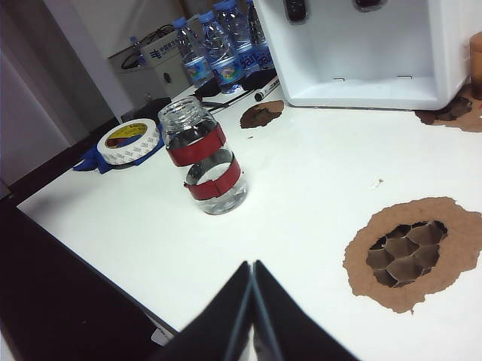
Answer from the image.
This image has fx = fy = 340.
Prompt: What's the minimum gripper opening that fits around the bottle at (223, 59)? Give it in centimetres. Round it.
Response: approx. 6cm

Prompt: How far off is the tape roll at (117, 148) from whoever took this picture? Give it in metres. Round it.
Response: approx. 0.62m

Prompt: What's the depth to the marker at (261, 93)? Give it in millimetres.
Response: approx. 650mm

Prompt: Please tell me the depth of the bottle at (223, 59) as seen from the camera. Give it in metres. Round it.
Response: approx. 0.73m

